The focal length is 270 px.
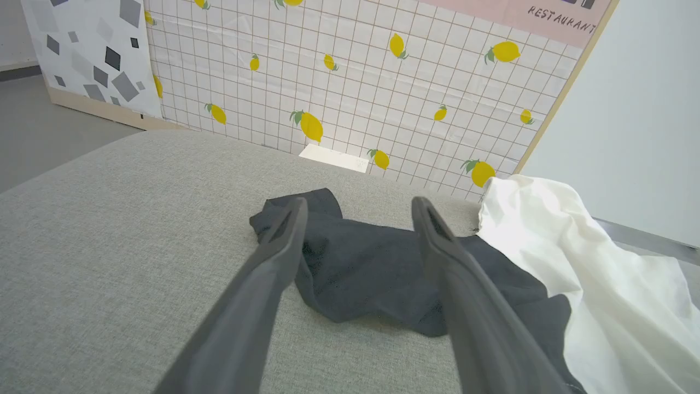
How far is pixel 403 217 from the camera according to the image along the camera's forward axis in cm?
33.0

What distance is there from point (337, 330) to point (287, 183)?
0.655 ft

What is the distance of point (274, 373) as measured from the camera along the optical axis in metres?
0.162

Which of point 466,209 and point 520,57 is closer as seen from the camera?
point 466,209

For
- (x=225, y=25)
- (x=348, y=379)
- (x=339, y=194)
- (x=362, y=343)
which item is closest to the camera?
(x=348, y=379)

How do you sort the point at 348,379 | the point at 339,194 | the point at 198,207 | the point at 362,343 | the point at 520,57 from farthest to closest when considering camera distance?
the point at 520,57
the point at 339,194
the point at 198,207
the point at 362,343
the point at 348,379

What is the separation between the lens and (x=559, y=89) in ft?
2.392

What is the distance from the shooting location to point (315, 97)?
2.861ft

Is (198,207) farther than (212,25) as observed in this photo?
No

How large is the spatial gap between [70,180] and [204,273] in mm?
212

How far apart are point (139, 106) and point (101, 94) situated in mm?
162

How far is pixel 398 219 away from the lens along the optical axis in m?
0.324

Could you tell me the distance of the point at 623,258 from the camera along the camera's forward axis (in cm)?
26.9

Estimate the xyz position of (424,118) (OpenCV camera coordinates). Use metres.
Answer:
(0.238, -0.218, 0.840)

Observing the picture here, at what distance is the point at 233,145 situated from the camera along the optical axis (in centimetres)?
41.9

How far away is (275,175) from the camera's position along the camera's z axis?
0.355m

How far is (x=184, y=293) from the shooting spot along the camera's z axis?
0.194m

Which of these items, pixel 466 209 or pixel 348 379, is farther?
pixel 466 209

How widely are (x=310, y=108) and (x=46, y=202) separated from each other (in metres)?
0.725

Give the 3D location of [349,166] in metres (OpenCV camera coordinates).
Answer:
(0.004, -0.073, 0.888)

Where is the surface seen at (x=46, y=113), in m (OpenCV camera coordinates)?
(-1.244, -0.308, 1.045)

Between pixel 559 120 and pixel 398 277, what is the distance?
3.479ft

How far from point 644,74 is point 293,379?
1292 mm
